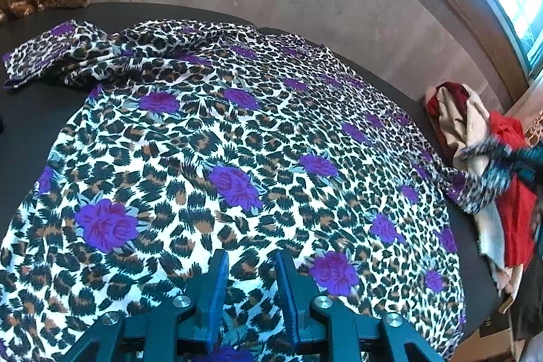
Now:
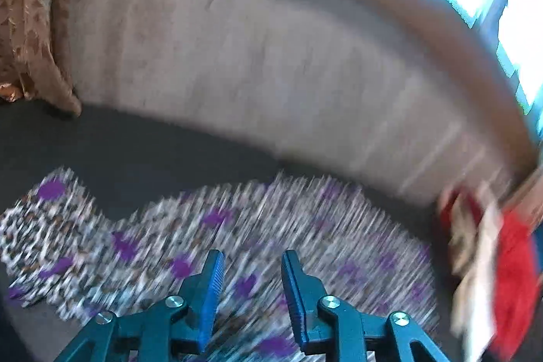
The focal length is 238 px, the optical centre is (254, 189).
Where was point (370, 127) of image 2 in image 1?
[339, 13]
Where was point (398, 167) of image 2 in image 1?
[376, 56]
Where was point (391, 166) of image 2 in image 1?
[369, 54]
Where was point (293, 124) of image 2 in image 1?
[268, 9]
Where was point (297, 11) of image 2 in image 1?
out of view
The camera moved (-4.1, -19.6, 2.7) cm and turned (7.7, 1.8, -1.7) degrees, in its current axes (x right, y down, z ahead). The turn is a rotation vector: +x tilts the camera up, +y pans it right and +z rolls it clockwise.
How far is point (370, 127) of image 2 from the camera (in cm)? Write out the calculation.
Match in image 1: (339, 13)
Lens distortion: too large to triangulate
Depth ≈ 40.0 cm
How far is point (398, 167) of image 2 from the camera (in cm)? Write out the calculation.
Match in image 1: (376, 56)
Lens distortion: too large to triangulate
Depth ≈ 46.9 cm
